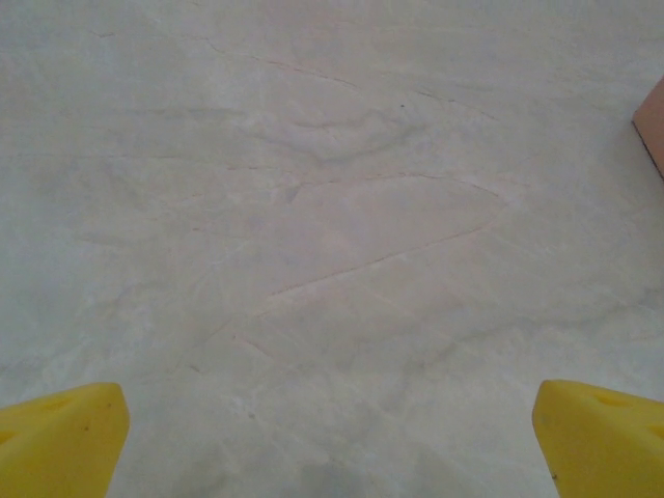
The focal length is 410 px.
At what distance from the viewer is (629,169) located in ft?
0.677

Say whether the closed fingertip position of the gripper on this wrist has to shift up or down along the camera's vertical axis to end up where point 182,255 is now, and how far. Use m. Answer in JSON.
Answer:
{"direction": "up", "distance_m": 0.033}

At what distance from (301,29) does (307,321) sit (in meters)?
0.202

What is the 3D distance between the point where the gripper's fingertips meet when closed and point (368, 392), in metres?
0.058

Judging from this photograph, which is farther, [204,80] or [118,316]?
[204,80]

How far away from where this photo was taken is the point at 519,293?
6.63 inches

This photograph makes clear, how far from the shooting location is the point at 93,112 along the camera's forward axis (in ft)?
0.720

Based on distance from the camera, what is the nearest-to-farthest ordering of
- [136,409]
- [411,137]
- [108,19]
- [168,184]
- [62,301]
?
1. [136,409]
2. [62,301]
3. [168,184]
4. [411,137]
5. [108,19]

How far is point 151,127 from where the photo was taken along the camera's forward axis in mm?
214

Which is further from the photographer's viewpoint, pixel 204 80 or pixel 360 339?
pixel 204 80

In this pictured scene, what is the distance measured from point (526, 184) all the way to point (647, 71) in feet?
0.451

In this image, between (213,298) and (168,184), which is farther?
(168,184)

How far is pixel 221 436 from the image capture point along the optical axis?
138mm

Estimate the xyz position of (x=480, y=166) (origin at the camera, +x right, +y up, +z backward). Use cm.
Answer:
(7.8, 4.2, -20.5)

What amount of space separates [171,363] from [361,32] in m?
0.231

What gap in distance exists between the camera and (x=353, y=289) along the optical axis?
0.549 feet

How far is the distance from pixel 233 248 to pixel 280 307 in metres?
0.035

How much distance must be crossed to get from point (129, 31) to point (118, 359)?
218 millimetres

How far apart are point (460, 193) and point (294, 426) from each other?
12.9cm

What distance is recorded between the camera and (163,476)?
0.429 ft

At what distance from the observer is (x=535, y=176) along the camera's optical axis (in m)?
0.202

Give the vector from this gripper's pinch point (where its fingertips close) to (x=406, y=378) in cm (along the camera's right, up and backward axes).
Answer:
(2.9, -1.2, -5.6)

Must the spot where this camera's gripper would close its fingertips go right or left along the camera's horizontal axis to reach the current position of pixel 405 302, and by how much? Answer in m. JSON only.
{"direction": "right", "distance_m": 0.031}

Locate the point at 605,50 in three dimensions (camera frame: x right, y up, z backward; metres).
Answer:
(0.181, 0.130, -0.261)

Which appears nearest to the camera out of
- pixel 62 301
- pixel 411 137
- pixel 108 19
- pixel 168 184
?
pixel 62 301

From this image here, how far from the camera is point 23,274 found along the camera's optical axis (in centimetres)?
16.8

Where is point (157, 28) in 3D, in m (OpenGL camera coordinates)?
(-0.110, 0.144, -0.262)
